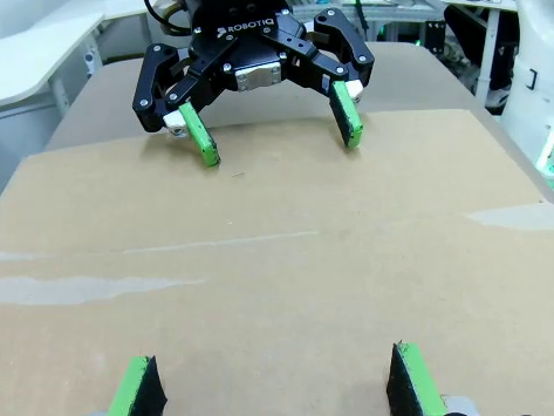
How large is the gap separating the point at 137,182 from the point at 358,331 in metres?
0.16

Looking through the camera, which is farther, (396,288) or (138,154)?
(138,154)

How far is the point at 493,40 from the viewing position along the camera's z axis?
1.54 metres

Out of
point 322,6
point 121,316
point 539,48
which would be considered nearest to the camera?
point 121,316

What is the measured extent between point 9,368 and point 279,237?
14.2 cm

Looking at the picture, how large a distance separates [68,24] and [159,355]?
1.18 m

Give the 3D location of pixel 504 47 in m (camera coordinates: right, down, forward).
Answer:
(1.067, -0.754, 1.698)

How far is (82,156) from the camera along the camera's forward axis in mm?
282

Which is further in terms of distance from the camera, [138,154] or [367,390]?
[138,154]

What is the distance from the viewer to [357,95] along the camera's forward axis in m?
0.27

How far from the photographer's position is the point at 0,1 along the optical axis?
1.51 meters

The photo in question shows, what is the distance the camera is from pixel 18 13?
5.464 ft

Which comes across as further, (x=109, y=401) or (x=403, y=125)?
(x=403, y=125)

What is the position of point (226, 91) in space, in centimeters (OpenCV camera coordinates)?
(-6.8, -16.1, 57.2)

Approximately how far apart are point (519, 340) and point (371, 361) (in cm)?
6.5

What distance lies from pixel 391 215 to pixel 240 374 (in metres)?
0.12

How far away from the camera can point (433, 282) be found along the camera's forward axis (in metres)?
0.18

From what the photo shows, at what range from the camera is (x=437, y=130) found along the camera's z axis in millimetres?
286

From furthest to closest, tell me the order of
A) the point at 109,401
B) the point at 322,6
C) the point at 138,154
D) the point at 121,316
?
the point at 322,6
the point at 138,154
the point at 121,316
the point at 109,401

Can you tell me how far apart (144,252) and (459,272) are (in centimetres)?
15.3

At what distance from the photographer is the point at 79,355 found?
157mm

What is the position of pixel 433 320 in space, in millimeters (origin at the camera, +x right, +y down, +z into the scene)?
(66, 46, 165)

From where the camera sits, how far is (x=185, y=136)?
29.0 centimetres
